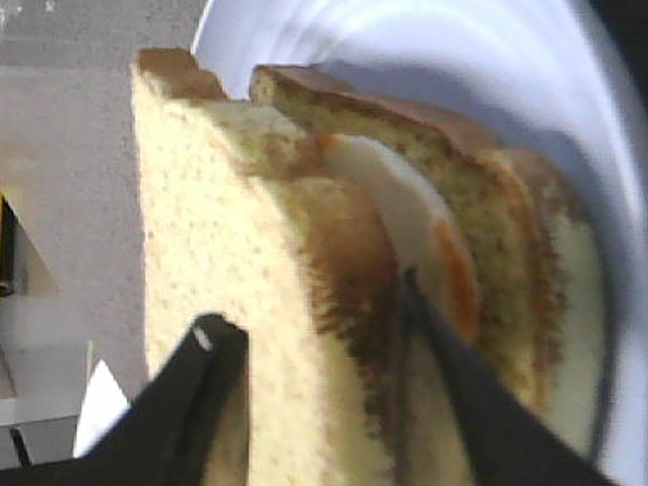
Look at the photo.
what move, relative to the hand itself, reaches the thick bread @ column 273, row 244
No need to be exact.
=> 1 cm left, 0 cm up and 4 cm forward to get there.
